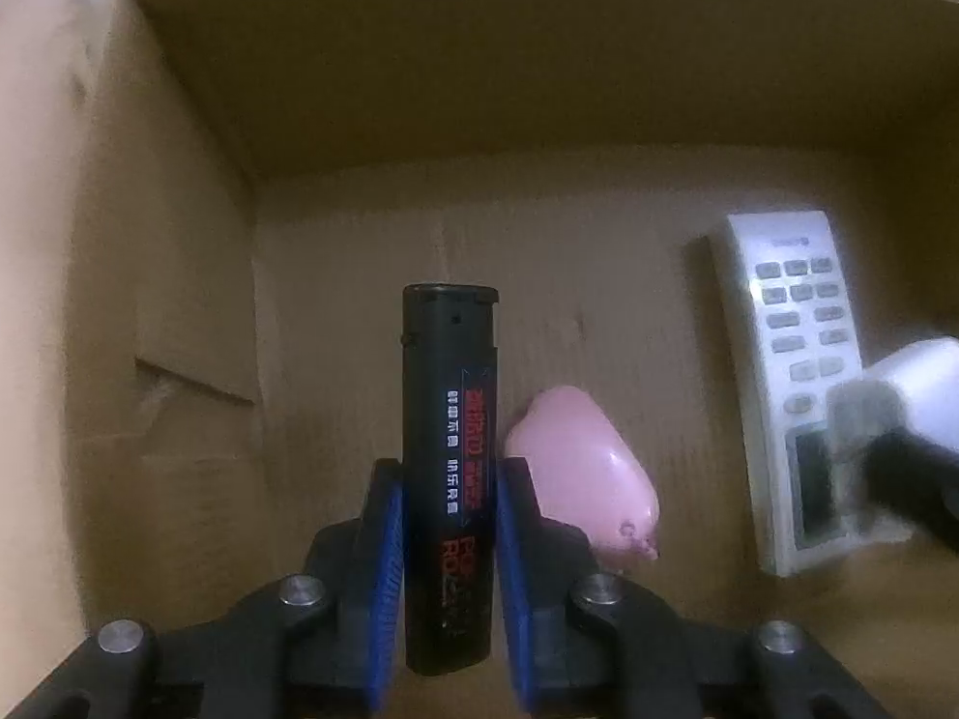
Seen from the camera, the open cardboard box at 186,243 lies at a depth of 14.1 cm.
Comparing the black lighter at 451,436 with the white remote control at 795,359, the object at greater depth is the white remote control.
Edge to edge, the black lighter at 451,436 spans 1.8 cm.
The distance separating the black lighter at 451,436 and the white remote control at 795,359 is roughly 13.0 cm.
